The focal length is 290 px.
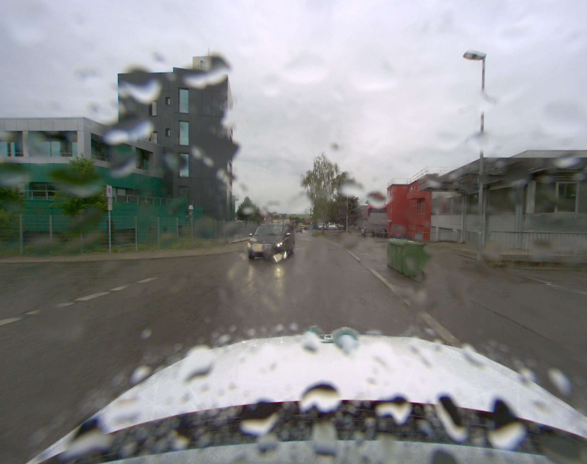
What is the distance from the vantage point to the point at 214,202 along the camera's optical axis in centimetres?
3870

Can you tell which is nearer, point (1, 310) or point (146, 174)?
point (1, 310)

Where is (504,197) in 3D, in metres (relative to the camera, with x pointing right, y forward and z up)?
(15.07, 18.63, 2.40)

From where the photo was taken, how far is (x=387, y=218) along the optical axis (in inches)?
2272

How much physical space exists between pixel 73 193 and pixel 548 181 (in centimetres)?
2842

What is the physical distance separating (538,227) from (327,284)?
642 inches

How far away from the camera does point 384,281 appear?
7.83 metres

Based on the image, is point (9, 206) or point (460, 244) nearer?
point (9, 206)

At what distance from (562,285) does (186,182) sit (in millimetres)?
38234

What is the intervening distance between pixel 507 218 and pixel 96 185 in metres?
27.0

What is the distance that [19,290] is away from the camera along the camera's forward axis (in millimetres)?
8401

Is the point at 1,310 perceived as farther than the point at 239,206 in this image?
No

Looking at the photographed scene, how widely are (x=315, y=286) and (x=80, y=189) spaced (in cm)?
1750

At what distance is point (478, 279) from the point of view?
752 cm

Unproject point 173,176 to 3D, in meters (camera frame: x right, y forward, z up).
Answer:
(-14.82, 37.91, 6.95)

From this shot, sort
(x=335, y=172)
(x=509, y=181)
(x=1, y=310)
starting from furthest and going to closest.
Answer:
(x=335, y=172) > (x=509, y=181) > (x=1, y=310)

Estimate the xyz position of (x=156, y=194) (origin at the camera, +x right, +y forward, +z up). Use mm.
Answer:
(-17002, 38505, 4691)

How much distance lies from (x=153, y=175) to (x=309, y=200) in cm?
2249

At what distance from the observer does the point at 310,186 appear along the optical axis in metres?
51.8

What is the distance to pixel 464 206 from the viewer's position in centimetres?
2506

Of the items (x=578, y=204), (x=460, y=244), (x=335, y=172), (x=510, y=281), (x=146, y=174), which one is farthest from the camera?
(x=335, y=172)

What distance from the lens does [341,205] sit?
49.8 m

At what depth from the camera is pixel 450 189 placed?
2531 centimetres
